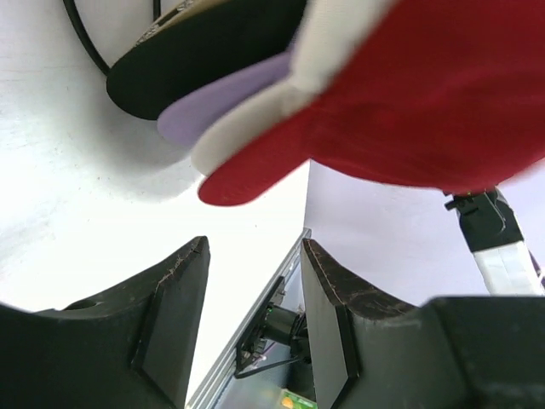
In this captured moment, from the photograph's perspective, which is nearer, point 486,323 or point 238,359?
point 486,323

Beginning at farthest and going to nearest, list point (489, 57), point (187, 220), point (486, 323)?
point (187, 220)
point (489, 57)
point (486, 323)

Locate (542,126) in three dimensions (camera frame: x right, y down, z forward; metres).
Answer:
(0.109, -0.032, 0.130)

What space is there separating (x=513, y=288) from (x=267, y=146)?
420 millimetres

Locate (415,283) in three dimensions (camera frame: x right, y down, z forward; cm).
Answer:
(35.9, 18.2, 80.2)

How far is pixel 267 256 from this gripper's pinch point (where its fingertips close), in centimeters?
43.7

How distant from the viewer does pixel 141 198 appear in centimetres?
26.0

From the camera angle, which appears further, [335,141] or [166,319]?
[335,141]

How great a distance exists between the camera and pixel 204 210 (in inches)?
13.90

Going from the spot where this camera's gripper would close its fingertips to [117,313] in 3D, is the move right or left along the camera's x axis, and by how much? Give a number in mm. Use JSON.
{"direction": "left", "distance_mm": 25}

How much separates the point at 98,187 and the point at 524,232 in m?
0.761

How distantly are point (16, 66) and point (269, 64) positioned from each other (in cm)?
12.3

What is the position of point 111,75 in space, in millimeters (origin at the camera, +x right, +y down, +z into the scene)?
(-86, -73, 184)

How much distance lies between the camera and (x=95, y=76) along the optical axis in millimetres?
200

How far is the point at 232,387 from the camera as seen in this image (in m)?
0.544

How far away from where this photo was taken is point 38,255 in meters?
0.190

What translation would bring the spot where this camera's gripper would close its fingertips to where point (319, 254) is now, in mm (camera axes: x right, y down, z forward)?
(24, 0, -31)

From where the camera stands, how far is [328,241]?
847mm

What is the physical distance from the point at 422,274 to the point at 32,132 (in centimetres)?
80.8

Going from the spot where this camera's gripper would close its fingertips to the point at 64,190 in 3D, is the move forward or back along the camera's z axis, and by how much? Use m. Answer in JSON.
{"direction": "forward", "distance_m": 0.047}

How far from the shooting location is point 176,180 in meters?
0.297

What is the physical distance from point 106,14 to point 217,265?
281mm

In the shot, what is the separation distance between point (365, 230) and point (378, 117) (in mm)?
687

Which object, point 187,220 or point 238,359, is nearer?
point 187,220

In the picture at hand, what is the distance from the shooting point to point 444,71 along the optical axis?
0.118 m

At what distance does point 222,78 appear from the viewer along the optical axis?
163 mm

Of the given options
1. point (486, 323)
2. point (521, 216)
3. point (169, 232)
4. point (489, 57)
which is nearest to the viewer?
point (486, 323)
